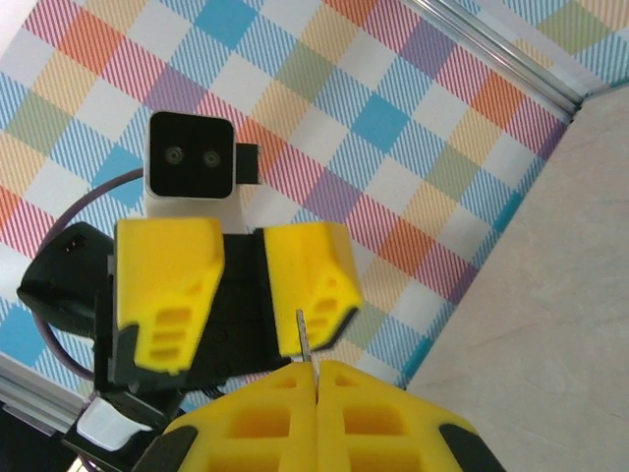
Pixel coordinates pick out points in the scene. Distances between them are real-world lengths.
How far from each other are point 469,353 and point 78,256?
0.563 meters

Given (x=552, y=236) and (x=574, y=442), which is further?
(x=552, y=236)

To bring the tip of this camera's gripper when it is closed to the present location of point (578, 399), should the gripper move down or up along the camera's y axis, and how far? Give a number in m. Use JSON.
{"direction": "down", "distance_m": 0.135}

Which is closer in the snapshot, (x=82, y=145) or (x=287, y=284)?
(x=287, y=284)

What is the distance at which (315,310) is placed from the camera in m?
0.141

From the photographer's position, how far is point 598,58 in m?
0.657

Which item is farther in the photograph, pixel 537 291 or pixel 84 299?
pixel 537 291

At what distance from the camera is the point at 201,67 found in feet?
2.355

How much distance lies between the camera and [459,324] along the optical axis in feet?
2.195

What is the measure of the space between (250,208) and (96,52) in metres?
0.398

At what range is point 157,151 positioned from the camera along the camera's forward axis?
186 millimetres

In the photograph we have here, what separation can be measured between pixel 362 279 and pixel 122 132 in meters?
0.531

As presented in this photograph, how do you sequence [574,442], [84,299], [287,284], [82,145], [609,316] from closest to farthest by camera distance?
1. [287,284]
2. [84,299]
3. [574,442]
4. [609,316]
5. [82,145]

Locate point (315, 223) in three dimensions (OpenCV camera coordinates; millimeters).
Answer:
(2, -5, 134)

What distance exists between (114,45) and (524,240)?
802 millimetres

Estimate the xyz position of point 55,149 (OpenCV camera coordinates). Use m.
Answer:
(-0.465, -0.160, 0.700)

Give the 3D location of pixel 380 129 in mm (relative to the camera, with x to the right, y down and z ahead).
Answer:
(138, -210, 751)

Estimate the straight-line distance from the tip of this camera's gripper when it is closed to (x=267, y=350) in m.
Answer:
0.090

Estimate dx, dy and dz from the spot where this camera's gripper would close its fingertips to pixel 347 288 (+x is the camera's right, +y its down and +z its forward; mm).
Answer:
(11, -17, 41)

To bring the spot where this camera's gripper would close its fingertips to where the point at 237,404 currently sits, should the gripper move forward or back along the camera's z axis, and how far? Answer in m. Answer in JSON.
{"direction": "back", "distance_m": 0.021}

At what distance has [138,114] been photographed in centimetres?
71.0

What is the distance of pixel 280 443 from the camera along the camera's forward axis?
60 mm

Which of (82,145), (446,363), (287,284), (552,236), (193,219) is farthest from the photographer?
(82,145)

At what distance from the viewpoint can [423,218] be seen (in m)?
0.766

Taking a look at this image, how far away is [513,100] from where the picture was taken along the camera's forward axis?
2.546ft

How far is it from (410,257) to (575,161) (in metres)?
0.320

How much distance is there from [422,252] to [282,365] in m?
0.638
